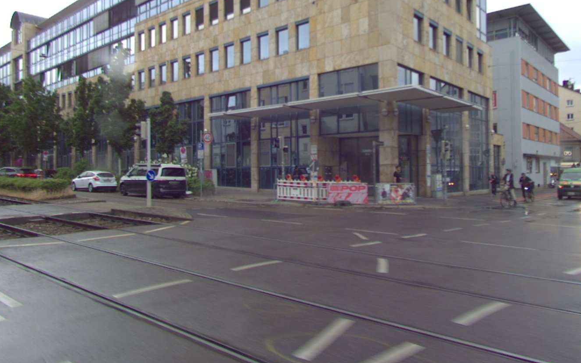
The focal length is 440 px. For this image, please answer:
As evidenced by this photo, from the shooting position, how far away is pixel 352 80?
23459mm

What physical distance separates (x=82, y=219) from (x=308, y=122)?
1533cm

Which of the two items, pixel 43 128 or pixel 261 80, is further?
pixel 43 128

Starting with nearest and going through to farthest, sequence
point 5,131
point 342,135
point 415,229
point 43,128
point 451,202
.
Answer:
point 415,229 < point 451,202 < point 342,135 < point 43,128 < point 5,131

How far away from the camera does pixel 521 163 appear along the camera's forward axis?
4229cm

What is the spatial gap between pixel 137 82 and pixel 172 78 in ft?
15.8

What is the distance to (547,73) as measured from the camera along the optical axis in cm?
5176

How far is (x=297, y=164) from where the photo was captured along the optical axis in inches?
973

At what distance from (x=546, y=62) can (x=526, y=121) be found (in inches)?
488

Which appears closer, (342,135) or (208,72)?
(342,135)

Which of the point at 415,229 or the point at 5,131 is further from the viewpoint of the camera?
the point at 5,131

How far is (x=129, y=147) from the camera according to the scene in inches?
1315

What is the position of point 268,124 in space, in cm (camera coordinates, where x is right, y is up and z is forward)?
(-135, 351, 2751)

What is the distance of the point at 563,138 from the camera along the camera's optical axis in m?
68.4

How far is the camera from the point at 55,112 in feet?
149

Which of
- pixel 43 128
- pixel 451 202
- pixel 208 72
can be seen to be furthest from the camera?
pixel 43 128

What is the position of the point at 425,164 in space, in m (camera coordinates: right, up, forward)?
(7.69, 0.94, 24.97)

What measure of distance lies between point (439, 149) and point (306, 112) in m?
7.88

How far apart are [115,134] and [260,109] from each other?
1410 centimetres

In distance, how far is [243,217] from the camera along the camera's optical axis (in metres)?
12.6

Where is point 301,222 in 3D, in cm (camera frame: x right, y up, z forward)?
(28, -103, 1140)

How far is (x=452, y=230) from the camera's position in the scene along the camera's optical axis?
1011 centimetres

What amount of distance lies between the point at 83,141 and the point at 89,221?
28599 mm
